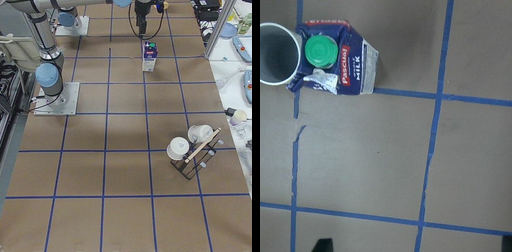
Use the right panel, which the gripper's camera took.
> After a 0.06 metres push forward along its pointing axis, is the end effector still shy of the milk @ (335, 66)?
yep
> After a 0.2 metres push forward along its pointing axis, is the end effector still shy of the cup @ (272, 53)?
yep
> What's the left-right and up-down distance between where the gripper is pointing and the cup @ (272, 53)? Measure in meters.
0.212 to the left, 0.169 up
